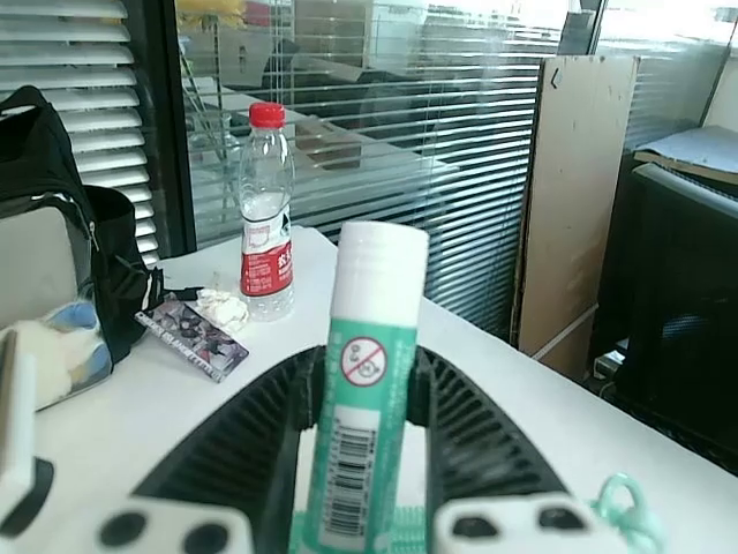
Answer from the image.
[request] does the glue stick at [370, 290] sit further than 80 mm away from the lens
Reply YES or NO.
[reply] YES
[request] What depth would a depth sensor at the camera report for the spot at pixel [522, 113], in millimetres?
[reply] 1123 mm
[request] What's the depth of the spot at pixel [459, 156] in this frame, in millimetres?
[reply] 1043 mm
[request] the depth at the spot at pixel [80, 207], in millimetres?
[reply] 391 mm
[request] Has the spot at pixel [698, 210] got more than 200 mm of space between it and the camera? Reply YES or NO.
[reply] YES
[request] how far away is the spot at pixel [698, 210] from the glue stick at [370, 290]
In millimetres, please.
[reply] 430 mm
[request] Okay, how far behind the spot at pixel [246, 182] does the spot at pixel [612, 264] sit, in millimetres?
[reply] 887 mm
